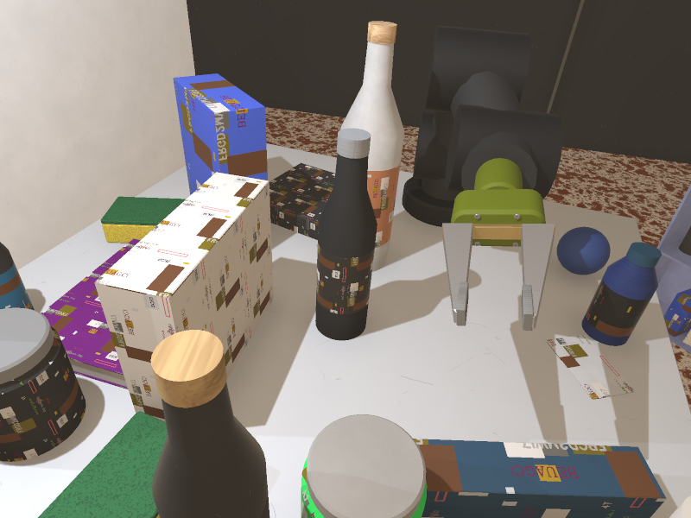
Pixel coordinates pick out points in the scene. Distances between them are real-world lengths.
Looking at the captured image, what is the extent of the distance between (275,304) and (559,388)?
33.1 cm

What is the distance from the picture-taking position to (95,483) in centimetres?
35.1

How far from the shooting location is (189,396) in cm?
19.9

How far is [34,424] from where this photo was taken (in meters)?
0.382

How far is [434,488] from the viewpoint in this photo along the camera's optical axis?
0.360 m

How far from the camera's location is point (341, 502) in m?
0.290

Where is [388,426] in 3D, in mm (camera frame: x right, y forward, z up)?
(30, 335, -118)

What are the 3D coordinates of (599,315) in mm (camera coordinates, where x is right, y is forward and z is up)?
(294, 548, -65)

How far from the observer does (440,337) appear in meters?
0.551

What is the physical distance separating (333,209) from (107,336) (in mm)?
270

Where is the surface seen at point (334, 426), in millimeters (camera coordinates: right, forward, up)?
(-8, 333, -117)

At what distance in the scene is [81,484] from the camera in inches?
13.78

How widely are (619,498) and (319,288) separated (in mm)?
320

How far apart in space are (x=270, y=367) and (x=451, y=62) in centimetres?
41.5

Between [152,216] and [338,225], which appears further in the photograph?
[152,216]

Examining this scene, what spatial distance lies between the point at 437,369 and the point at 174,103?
742mm

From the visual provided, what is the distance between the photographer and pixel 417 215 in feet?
2.494

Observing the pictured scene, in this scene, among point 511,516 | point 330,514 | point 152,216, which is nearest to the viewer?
point 330,514

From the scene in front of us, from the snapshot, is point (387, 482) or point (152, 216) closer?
point (387, 482)

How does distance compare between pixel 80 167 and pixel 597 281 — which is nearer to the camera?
pixel 597 281

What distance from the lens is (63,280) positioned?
59.5cm

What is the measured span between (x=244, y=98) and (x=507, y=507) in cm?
50.3

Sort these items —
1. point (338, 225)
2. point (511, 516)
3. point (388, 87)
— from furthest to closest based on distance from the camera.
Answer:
point (388, 87) > point (338, 225) > point (511, 516)
